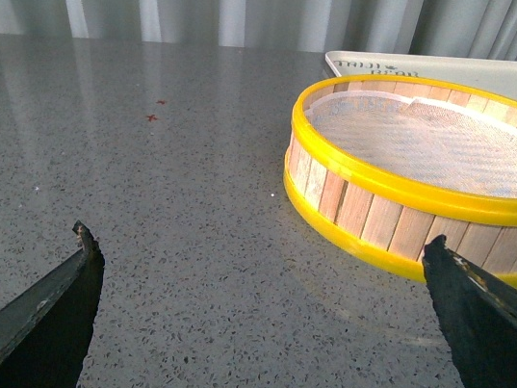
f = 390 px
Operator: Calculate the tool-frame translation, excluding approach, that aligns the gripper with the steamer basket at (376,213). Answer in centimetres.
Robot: Move the gripper 8.5 cm to the right and 7.0 cm down.
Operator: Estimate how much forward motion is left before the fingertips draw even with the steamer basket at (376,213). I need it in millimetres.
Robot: About 117 mm, forward only.
